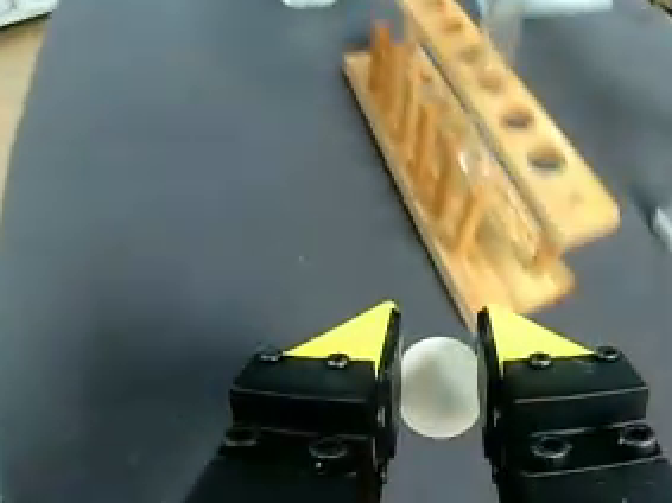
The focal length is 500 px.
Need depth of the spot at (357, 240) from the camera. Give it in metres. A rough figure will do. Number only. 0.31
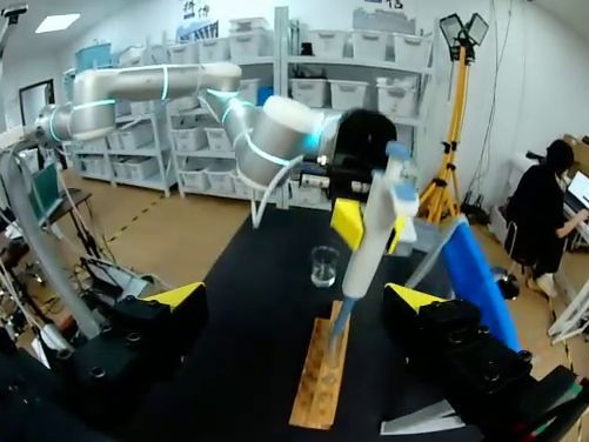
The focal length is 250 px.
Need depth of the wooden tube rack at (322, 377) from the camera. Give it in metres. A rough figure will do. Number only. 0.32
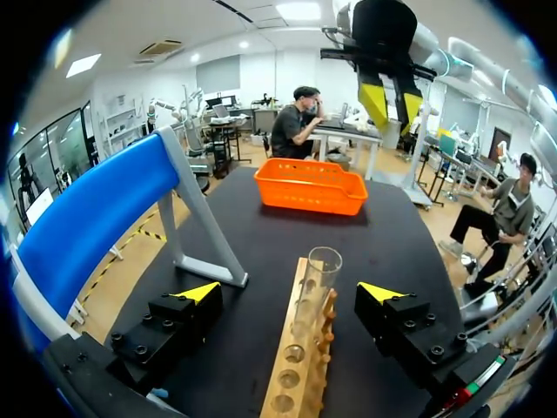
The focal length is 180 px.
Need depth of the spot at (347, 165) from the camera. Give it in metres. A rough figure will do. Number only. 2.29
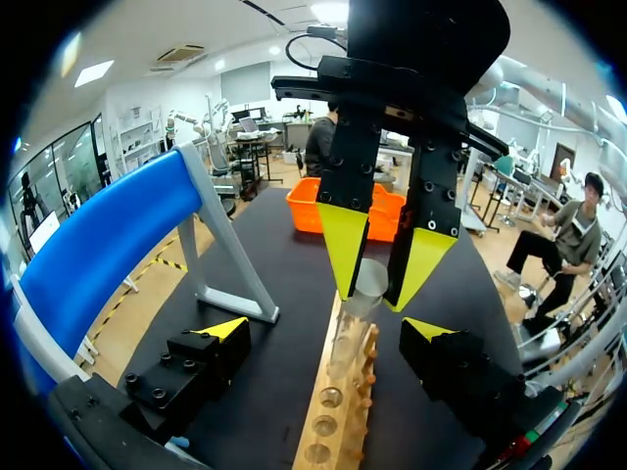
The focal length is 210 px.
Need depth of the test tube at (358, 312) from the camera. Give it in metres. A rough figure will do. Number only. 0.10
